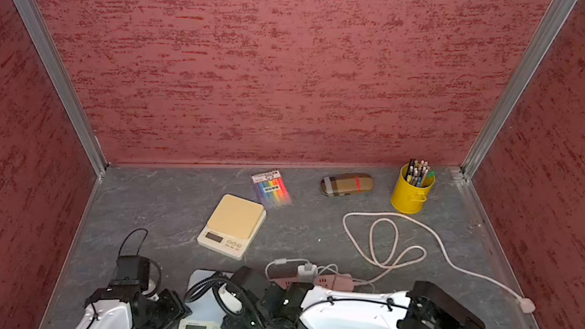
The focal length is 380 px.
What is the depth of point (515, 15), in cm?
90.1
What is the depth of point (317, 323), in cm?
60.4
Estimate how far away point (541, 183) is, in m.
0.953
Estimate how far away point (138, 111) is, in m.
1.108
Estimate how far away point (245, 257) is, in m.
1.022
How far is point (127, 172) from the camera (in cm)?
122.5
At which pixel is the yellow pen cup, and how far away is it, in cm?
(414, 182), 102.3 cm
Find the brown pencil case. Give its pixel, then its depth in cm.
(340, 184), 116.1 cm
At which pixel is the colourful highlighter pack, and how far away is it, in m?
(271, 191), 1.156 m
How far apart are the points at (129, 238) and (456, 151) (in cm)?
102.7
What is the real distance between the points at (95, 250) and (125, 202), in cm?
16.9
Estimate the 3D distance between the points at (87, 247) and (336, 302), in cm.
74.7
